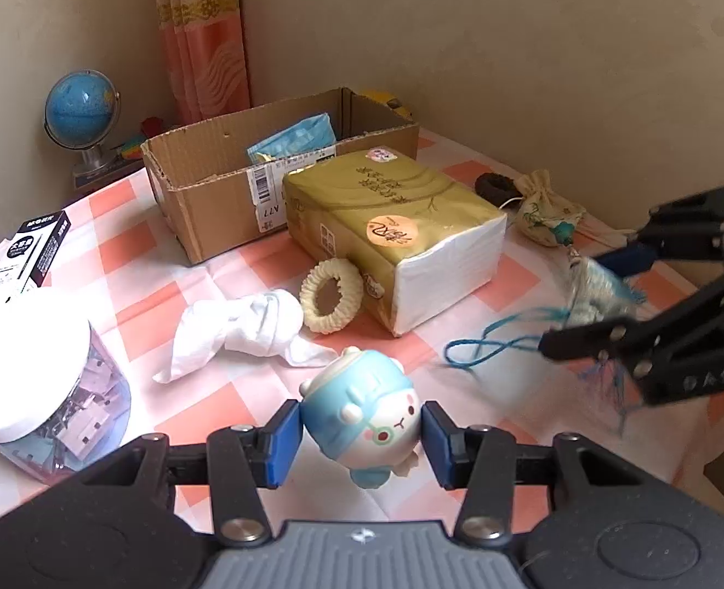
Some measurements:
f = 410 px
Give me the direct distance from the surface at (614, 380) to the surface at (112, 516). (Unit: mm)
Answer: 265 millimeters
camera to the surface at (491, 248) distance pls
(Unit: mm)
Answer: 259 millimeters
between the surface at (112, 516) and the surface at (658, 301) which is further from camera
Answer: The surface at (658, 301)
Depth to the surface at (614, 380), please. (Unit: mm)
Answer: 221 millimeters
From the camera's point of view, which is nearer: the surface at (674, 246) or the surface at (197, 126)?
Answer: The surface at (674, 246)
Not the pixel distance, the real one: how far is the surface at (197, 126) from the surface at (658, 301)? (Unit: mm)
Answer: 446 millimeters
